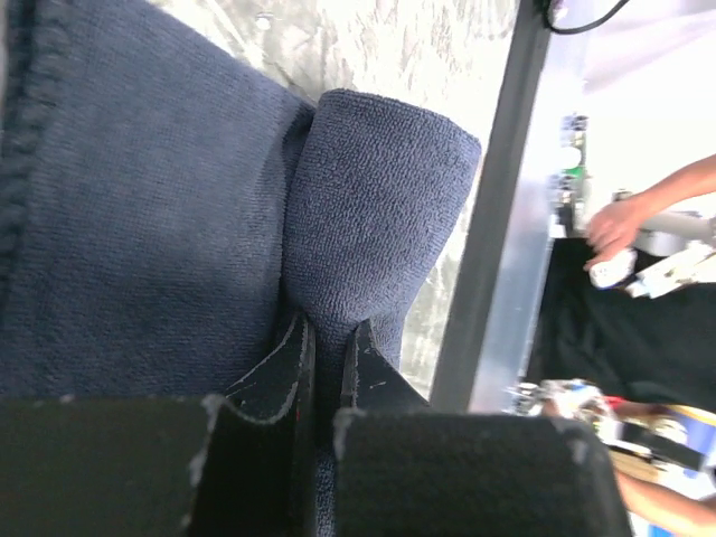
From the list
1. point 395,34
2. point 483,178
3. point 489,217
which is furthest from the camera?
point 489,217

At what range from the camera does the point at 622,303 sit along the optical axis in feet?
2.91

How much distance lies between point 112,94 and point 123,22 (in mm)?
15

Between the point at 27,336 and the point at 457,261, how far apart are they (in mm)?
293

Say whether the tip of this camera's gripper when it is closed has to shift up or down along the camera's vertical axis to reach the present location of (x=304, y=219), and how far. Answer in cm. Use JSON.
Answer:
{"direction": "up", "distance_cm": 3.3}

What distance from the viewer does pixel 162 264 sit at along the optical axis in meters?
0.11

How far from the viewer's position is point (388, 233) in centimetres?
12.8

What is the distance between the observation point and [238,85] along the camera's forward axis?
118 millimetres

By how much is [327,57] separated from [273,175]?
2.22 inches

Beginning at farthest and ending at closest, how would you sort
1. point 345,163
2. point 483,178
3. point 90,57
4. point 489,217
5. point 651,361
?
point 651,361, point 489,217, point 483,178, point 345,163, point 90,57

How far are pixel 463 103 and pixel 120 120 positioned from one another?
0.25 m

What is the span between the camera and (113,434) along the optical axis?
1.26 inches

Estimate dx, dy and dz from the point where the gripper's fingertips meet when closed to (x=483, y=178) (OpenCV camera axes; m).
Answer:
(0.112, -0.095, 0.214)

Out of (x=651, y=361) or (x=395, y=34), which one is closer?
(x=395, y=34)

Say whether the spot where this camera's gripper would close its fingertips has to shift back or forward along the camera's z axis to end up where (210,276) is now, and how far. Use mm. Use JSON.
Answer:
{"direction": "back", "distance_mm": 29}

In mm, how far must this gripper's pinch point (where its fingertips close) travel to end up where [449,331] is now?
220

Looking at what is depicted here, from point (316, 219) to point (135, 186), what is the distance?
0.05 m

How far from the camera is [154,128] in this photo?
101 millimetres

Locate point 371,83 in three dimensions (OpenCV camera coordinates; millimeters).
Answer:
(7, -82, 189)

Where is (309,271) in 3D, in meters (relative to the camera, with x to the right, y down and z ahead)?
(-0.014, 0.000, 0.133)

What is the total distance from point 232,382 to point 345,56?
0.13 meters

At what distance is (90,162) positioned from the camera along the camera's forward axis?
0.09 metres

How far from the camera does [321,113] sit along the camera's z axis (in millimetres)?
131

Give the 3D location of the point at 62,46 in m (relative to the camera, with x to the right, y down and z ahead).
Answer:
(-0.056, -0.043, 0.083)

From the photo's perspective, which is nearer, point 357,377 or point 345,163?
point 357,377

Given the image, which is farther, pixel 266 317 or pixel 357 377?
pixel 266 317

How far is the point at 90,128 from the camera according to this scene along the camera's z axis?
0.297 ft
